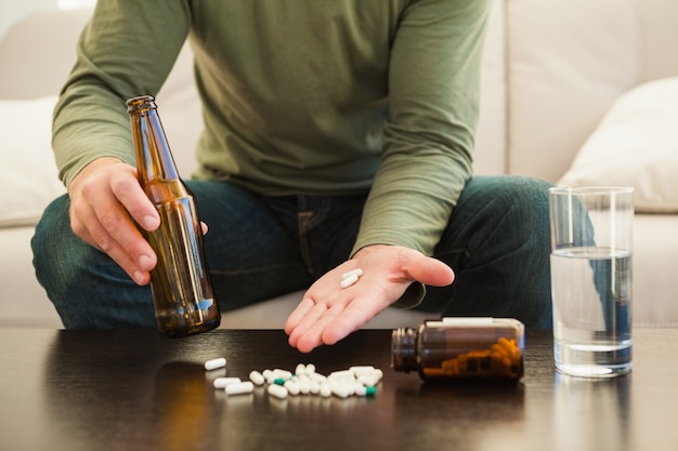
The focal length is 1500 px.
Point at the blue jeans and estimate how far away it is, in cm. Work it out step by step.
Position in the image: (309, 250)
Edges: (36, 267), (547, 241)
Size in the image = √((547 − 36)² + (267 − 241)²) = 512 px
Actual size ≈ 58.3 cm
Distance = focal length × actual size ÷ size in the image = 1500 × 58.3 ÷ 512 = 170.8 cm
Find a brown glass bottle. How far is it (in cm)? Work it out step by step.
Position in the image: (172, 231)
Edges: (144, 97), (194, 333)
Size in the image = √((194 − 144)² + (333 − 97)²) = 241 px
Actual size ≈ 22.0 cm
Distance = focal length × actual size ÷ size in the image = 1500 × 22.0 ÷ 241 = 136.9 cm
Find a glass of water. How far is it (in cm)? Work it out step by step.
Position in the image: (590, 279)
Edges: (590, 186), (592, 376)
Size in the image = √((592 − 590)² + (376 − 186)²) = 190 px
Actual size ≈ 15.2 cm
Distance = focal length × actual size ÷ size in the image = 1500 × 15.2 ÷ 190 = 120.0 cm
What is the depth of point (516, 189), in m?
1.70
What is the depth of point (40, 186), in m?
2.25
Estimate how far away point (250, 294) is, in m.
1.82
